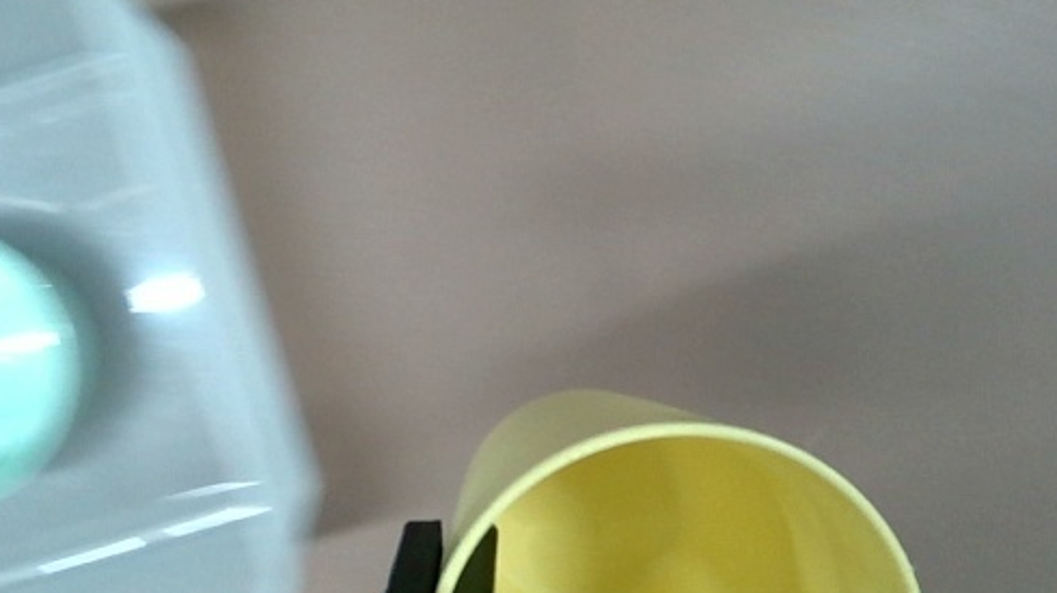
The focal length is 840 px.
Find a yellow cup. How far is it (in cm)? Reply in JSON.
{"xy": [652, 520], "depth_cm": 21.4}
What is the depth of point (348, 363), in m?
0.376
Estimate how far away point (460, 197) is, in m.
0.371
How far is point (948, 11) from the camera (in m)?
0.370
